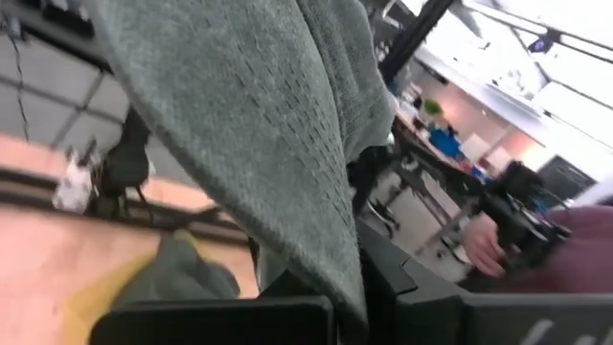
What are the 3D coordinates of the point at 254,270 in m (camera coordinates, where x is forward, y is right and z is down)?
(0.783, -0.138, 0.240)

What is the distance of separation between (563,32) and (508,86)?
2.223 metres

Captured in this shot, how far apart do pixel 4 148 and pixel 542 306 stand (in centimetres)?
86.6

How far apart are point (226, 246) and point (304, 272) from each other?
0.768 meters

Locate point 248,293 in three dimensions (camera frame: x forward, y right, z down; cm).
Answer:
(72.0, -14.1, 27.4)

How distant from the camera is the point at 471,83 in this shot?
480.5 centimetres

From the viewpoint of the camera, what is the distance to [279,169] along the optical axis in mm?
73

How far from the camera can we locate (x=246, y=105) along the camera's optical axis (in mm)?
72

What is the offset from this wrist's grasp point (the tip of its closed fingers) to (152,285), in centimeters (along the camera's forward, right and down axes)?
(41.3, -27.5, 16.6)

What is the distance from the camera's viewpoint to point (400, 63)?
0.605 meters

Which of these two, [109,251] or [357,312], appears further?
[109,251]

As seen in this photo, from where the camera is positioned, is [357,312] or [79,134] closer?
[357,312]

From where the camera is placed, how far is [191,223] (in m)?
0.732

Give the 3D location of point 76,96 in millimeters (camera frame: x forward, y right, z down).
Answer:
(2182, -1655, -565)

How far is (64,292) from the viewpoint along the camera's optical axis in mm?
499

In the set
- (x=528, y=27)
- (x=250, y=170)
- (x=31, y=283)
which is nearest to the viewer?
(x=250, y=170)

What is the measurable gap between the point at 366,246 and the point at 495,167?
398.1 cm

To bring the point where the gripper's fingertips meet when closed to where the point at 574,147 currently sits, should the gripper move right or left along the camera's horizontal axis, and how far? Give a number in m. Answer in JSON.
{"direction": "right", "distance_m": 3.575}

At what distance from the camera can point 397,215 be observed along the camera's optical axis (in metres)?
3.911

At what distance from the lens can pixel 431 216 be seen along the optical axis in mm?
3799

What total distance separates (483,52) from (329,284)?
5604 mm

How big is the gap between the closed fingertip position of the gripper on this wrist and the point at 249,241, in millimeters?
770

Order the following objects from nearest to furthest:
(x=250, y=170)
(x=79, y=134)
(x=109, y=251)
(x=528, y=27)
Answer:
(x=250, y=170) < (x=109, y=251) < (x=79, y=134) < (x=528, y=27)

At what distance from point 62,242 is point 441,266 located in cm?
378.8

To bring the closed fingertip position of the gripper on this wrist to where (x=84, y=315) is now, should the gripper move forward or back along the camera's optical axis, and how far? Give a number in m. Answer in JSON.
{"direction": "forward", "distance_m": 0.363}

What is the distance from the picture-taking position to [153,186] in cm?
78.5

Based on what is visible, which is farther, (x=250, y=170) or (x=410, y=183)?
(x=410, y=183)
